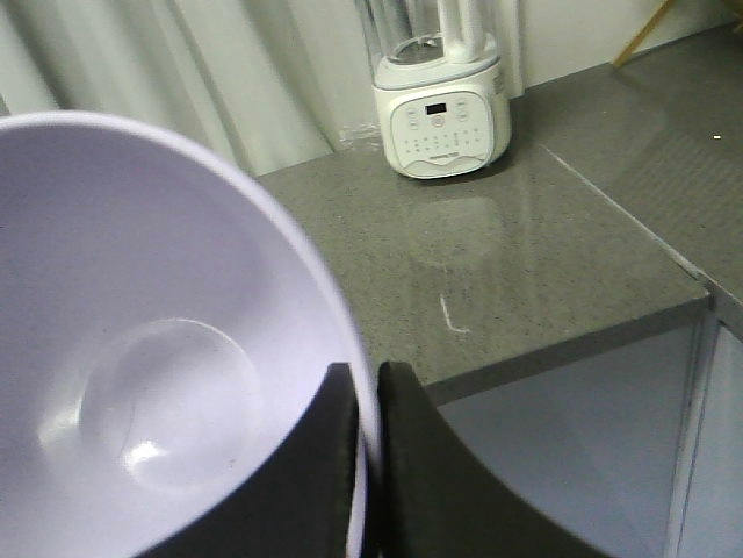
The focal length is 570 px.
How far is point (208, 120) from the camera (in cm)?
104.3
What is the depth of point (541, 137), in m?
0.950
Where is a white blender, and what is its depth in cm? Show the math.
Location: (434, 58)
Edges: (375, 93), (501, 71)
Span in pixels = √((501 − 375)² + (93 − 71)²) = 128 px
Real span ≈ 18.1 cm
Distance from the camera = focal length × real span ÷ span in pixels = 570 × 18.1 ÷ 128 = 80.6 cm
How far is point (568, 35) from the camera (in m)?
1.079
